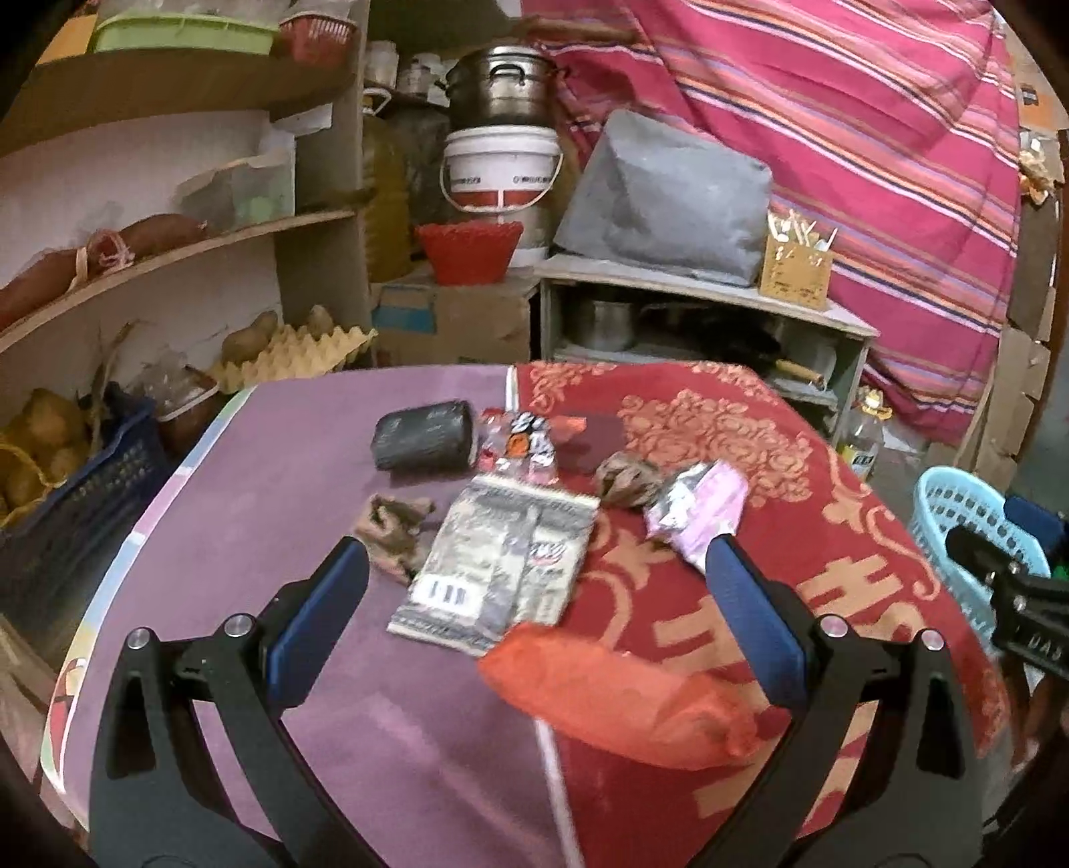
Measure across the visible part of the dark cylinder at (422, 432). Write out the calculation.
Actual size ≈ 5.7 cm
Edges: (421, 406), (426, 475)
Size in pixels = √((426 − 421)² + (475 − 406)²) = 69 px
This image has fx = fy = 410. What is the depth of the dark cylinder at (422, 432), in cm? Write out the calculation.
Distance from the camera = focal length × actual size / size in pixels = 410 × 5.7 / 69 = 33.9 cm
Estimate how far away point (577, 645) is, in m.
0.196
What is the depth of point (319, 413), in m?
0.415
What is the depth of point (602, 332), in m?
0.943
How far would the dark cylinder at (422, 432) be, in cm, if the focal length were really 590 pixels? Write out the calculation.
Distance from the camera = focal length × actual size / size in pixels = 590 × 5.7 / 69 = 48.7 cm
